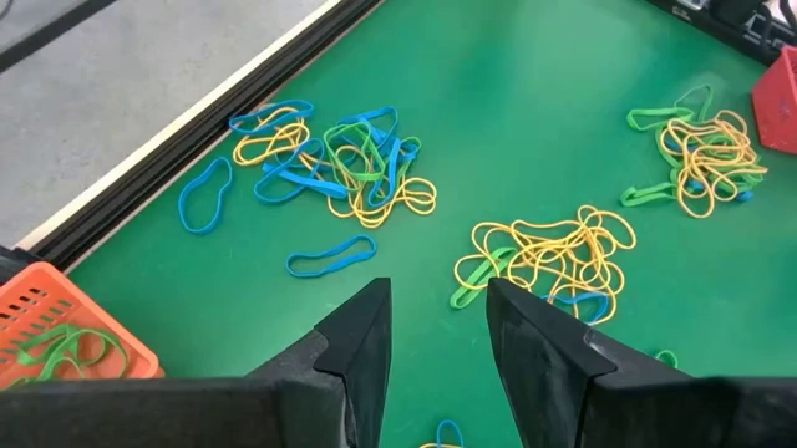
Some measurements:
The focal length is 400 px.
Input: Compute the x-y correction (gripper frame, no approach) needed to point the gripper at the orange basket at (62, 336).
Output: 26 cm to the left, 12 cm down
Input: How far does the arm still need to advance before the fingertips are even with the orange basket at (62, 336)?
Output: 15 cm
